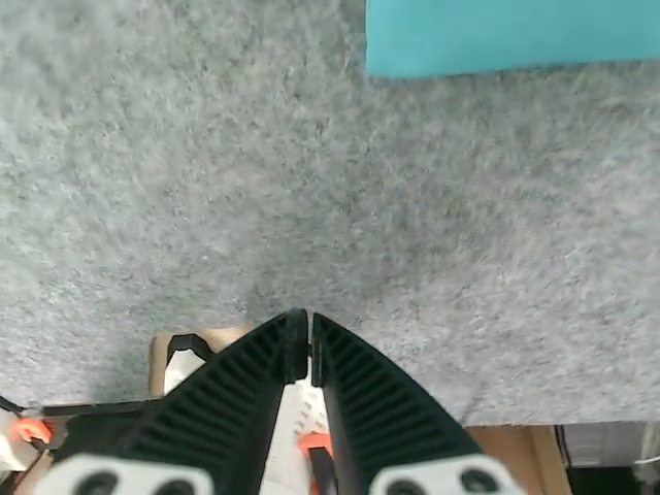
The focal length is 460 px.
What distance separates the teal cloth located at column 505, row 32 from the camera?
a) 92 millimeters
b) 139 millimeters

b) 139 millimeters

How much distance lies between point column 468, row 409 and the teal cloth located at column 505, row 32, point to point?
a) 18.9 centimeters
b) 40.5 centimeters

a) 18.9 centimeters

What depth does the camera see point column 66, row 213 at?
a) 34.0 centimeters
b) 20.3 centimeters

b) 20.3 centimeters

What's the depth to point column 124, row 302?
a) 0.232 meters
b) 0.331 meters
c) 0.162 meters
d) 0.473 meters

a) 0.232 meters

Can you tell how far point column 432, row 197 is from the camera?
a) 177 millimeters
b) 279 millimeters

a) 177 millimeters

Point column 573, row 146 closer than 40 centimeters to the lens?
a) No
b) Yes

b) Yes

